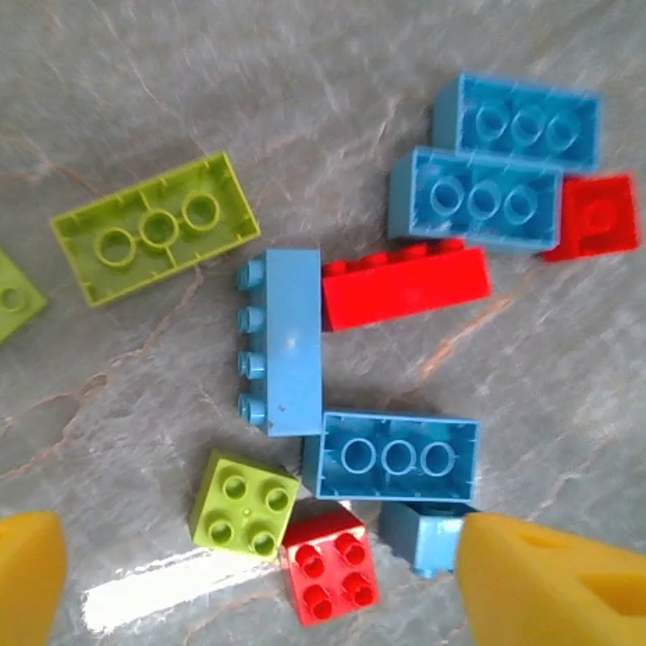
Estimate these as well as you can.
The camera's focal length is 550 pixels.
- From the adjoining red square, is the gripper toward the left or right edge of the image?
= left
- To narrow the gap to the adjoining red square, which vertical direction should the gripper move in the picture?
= down
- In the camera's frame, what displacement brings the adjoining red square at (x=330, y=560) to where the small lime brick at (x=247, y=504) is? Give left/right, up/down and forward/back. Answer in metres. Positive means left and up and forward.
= [0.031, 0.023, -0.007]
